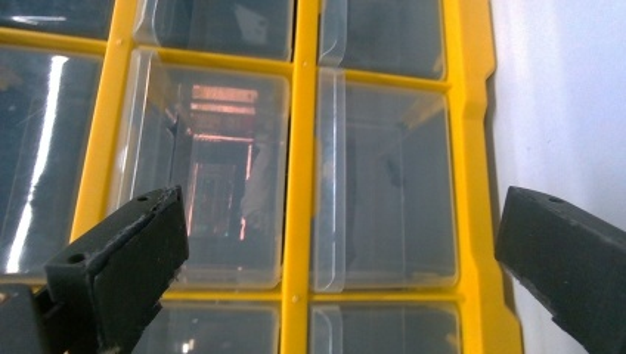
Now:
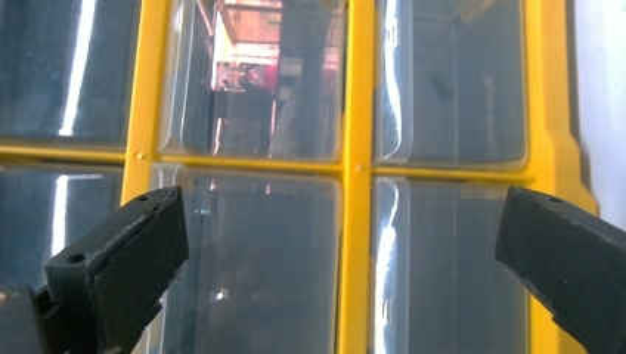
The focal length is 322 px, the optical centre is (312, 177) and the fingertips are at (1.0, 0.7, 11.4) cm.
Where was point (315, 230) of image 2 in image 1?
out of view
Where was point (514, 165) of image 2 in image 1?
[448, 281]
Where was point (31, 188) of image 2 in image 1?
out of view
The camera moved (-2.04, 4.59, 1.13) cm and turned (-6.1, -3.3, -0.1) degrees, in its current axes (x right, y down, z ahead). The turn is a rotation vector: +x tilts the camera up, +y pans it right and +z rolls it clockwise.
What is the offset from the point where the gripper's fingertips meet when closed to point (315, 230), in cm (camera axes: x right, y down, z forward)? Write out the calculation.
In image 1: out of view, so can't triangulate
Depth ≈ 14.9 cm
Right of the camera = (x − centre x) × depth ÷ focal length = (315 − 312) × 14.9 ÷ 322 = 0.1 cm
Down from the camera = (y − centre y) × depth ÷ focal length = (230 − 177) × 14.9 ÷ 322 = 2.5 cm
From the fingertips = (right, down, depth) − fingertips = (0.1, 2.5, 14.9) − (1.0, 0.7, 11.4) = (-0.9, 1.8, 3.5) cm
Would the fingertips close on that exact spot? no
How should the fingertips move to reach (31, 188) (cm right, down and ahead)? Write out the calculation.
In image 1: out of view, so can't triangulate
Depth ≈ 14.4 cm
Right of the camera = (x − centre x) × depth ÷ focal length = (31 − 312) × 14.4 ÷ 322 = -12.6 cm
Down from the camera = (y − centre y) × depth ÷ focal length = (188 − 177) × 14.4 ÷ 322 = 0.5 cm
From the fingertips = (right, down, depth) − fingertips = (-12.6, 0.5, 14.4) − (1.0, 0.7, 11.4) = (-13.6, -0.2, 3.0) cm
Would the fingertips close on that exact spot? no
